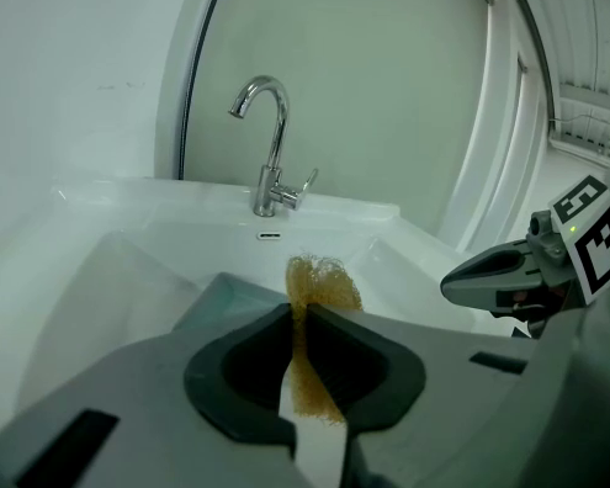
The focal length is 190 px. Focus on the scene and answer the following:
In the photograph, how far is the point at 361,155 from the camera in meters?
0.653

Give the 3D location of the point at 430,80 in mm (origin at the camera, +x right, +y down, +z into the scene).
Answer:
(622, -747, 588)

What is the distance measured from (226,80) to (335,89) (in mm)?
352

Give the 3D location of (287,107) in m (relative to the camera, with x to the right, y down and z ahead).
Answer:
(-0.029, -0.246, 0.282)

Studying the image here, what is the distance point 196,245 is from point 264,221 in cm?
14.5

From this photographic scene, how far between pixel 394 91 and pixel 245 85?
70.3 centimetres

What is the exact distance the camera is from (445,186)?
1012 millimetres

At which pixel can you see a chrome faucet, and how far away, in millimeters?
[266,191], 372 millimeters

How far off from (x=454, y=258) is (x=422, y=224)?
698 mm

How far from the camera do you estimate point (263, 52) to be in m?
0.352

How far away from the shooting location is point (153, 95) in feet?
0.748

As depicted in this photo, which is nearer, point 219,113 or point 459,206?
point 219,113

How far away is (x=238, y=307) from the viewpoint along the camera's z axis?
344 mm

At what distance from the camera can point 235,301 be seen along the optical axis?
354mm

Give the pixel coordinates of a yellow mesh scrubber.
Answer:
(324, 282)

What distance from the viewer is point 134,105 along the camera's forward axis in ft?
0.726

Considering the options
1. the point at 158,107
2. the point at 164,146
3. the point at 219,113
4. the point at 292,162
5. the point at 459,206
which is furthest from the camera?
the point at 459,206

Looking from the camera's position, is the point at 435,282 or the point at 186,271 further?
the point at 435,282

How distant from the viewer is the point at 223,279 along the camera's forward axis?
355 mm
